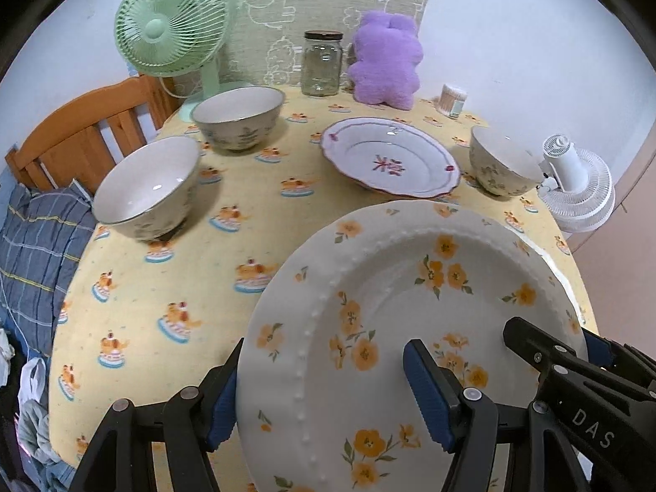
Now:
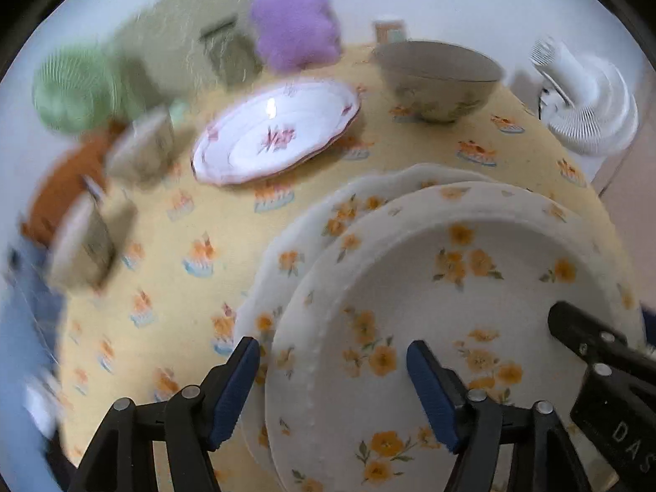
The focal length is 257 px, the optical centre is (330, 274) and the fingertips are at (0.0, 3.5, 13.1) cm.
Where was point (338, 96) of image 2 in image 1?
[440, 151]
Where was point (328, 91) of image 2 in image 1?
[431, 144]
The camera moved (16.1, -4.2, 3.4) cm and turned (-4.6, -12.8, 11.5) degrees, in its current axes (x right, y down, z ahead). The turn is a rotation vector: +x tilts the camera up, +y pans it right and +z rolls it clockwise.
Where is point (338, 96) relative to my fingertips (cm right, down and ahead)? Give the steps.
In image 1: (440, 151)
Lens distortion: too large to triangulate
Depth ≈ 21.2 cm
Right of the camera ≈ 0.8 cm
Down from the camera ≈ -17.7 cm
Offset = (right, down, depth) - fingertips = (0.8, -17.7, 21.2) - (0.0, 3.5, 13.1) = (0.8, -21.2, 8.1) cm
Between the fingers? no
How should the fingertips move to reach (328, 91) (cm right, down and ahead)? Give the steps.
In image 1: (431, 144)
Lens distortion: too large to triangulate
Depth ≈ 22.2 cm
Right of the camera ≈ -0.2 cm
Down from the camera ≈ -19.3 cm
Offset = (right, down, depth) - fingertips = (-0.2, -19.3, 22.2) - (0.0, 3.5, 13.1) = (-0.2, -22.8, 9.1) cm
Between the fingers? no
